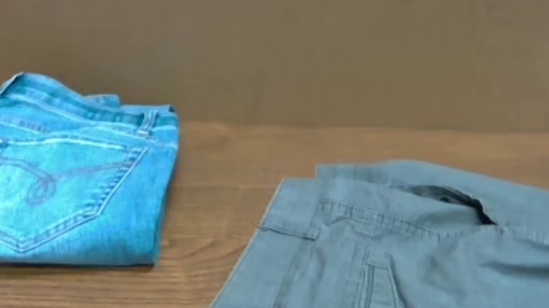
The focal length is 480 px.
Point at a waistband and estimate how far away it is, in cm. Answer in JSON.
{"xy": [33, 87], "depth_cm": 52.6}
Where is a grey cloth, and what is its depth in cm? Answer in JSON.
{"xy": [415, 261], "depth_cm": 38.1}
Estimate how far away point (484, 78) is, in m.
0.59
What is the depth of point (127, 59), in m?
0.58
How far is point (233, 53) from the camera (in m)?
0.57
